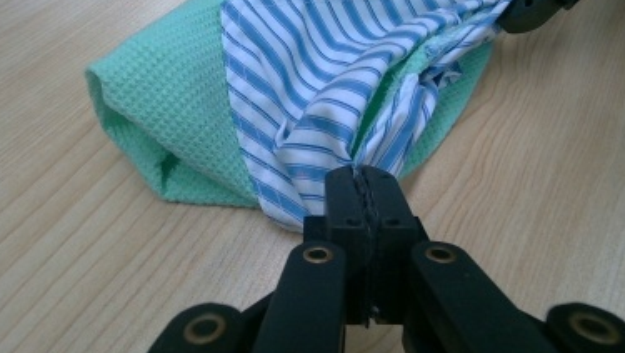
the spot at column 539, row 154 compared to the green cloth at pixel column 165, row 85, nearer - the green cloth at pixel column 165, row 85
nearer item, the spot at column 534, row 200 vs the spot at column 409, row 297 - the spot at column 409, row 297
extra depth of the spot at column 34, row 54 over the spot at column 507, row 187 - 3.8 centimeters
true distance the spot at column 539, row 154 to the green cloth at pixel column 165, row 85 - 14.1 centimeters
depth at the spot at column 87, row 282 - 12.5 centimeters
